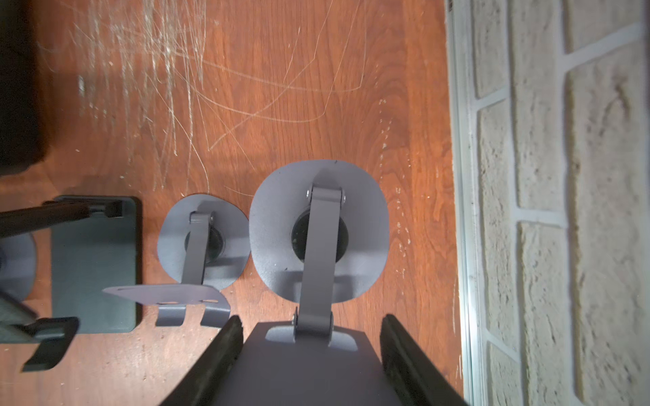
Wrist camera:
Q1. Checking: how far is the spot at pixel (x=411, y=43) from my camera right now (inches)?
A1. 9.0 in

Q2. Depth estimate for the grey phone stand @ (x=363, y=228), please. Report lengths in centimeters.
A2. 13.2 cm

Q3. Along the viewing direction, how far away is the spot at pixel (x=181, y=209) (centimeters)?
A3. 20.9 cm

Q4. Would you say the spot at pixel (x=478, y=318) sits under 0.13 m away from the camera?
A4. No

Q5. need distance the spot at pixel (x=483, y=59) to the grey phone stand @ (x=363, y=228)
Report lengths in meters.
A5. 0.255 m

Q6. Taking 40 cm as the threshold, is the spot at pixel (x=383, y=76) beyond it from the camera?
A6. No

